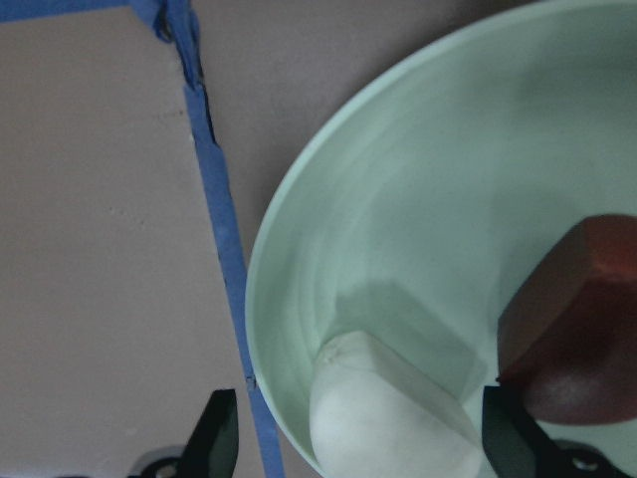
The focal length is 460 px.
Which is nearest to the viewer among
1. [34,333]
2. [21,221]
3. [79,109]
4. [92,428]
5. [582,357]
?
[582,357]

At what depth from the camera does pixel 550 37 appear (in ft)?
0.37

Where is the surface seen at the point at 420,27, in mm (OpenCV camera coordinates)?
(28, -61, 132)

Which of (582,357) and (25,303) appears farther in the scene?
(25,303)

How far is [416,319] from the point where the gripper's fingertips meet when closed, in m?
0.04

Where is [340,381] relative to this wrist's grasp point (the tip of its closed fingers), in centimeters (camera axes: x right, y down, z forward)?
(-0.6, -1.2, -1.2)

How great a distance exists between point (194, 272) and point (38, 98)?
3.18 inches

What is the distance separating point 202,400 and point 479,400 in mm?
120

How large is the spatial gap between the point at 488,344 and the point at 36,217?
178mm

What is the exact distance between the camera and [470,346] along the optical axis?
17.0 centimetres

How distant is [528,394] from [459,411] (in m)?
0.04

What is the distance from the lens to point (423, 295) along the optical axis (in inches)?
6.45

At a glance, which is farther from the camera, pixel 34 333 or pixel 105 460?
pixel 105 460

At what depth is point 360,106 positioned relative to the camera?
4.57 inches

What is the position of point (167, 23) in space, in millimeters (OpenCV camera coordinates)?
(-47, -67, 141)

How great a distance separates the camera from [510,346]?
0.473 feet

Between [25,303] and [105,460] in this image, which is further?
[105,460]

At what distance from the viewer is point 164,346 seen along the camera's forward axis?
198 millimetres

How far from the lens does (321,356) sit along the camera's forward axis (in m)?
0.16

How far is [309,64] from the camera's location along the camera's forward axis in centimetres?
14.0

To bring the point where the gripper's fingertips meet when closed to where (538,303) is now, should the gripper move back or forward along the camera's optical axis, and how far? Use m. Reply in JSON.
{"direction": "back", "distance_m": 0.023}

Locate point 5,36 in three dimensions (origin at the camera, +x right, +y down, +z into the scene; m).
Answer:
(-0.104, -0.067, 0.151)

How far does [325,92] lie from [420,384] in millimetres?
102

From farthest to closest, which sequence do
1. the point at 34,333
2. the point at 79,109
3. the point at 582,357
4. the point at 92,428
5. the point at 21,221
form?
the point at 92,428 → the point at 34,333 → the point at 21,221 → the point at 79,109 → the point at 582,357

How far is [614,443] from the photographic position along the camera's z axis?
0.575ft

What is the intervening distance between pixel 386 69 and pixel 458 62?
0.03 metres

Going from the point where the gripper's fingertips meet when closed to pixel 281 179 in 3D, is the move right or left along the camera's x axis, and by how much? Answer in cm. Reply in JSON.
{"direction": "left", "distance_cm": 2.6}
